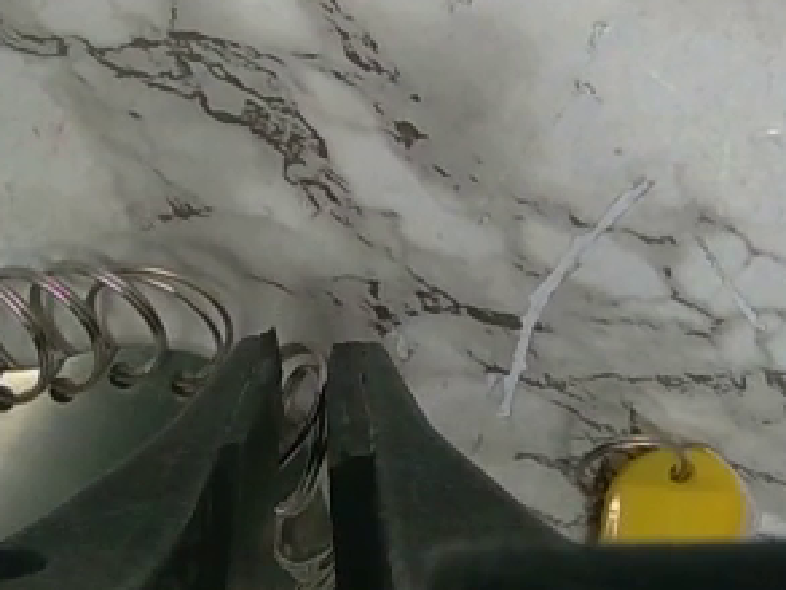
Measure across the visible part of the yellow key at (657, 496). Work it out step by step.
Actual span ≈ 2.2 cm
Opposite edges: (604, 496), (747, 496)
Span in pixels = 747 - 604 = 143 px
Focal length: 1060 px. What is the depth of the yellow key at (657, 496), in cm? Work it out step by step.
Depth = focal length · actual span / span in pixels = 1060 · 2.2 / 143 = 16.3 cm
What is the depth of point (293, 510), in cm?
16.9
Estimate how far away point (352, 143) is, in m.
0.159
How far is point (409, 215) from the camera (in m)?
0.161
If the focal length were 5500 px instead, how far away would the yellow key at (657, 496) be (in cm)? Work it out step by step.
Depth = focal length · actual span / span in pixels = 5500 · 2.2 / 143 = 84.6 cm
